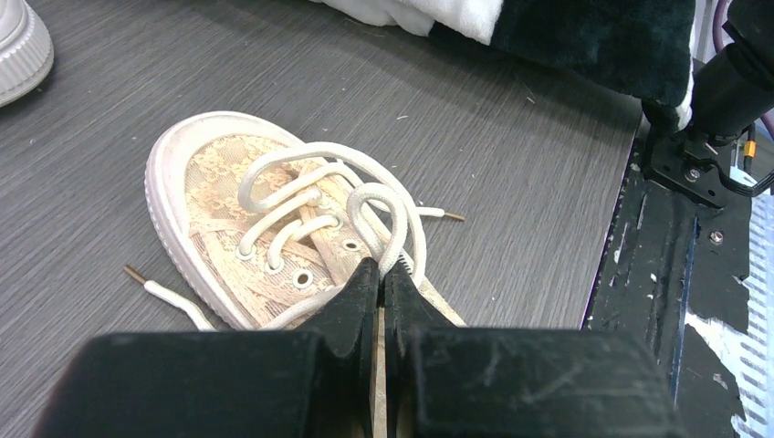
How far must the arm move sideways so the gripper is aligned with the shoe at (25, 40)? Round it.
21 centimetres to the left

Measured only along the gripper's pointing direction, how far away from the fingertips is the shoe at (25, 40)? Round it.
~15 centimetres

